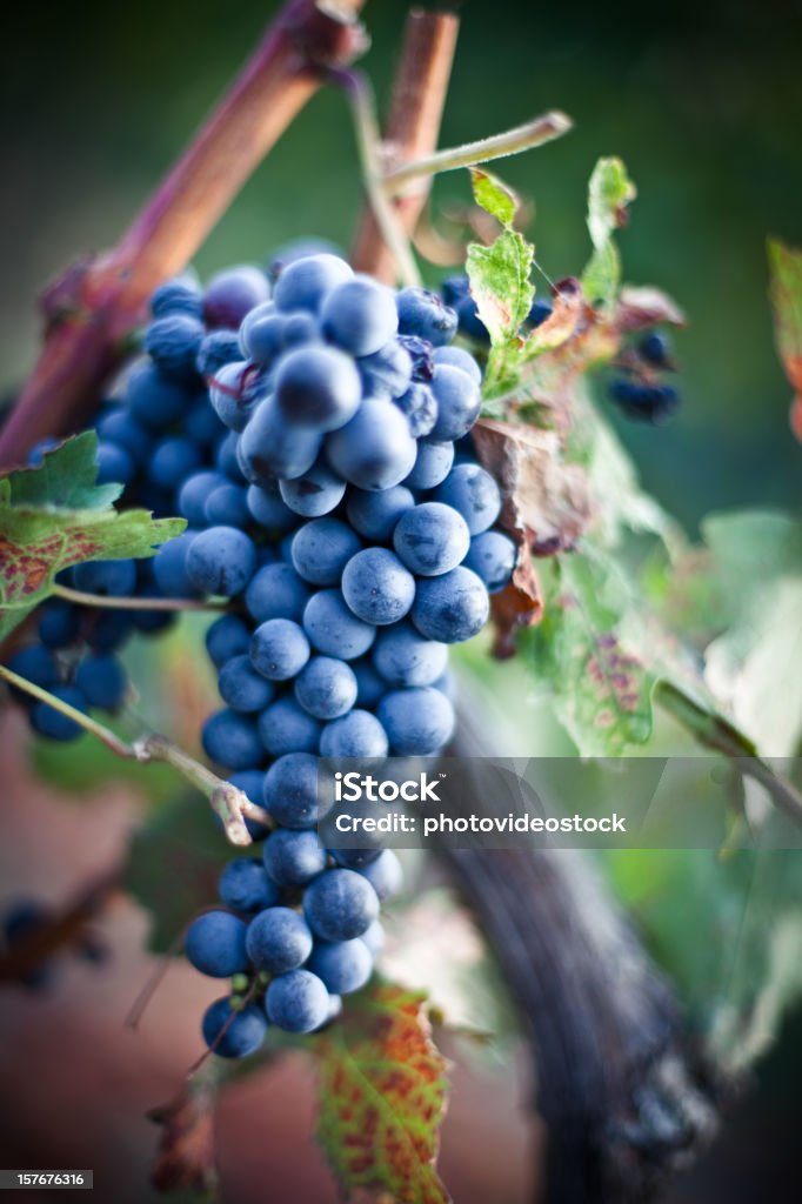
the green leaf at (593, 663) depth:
21.9 cm.
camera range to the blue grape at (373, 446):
17.2 cm.
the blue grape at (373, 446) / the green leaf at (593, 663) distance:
7.1 cm.
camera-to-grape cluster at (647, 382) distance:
24.6 cm.
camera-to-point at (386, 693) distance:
19.7 cm.
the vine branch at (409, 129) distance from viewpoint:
24.6 cm.
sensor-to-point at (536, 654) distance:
22.2 cm.
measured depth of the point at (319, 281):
17.2 cm.
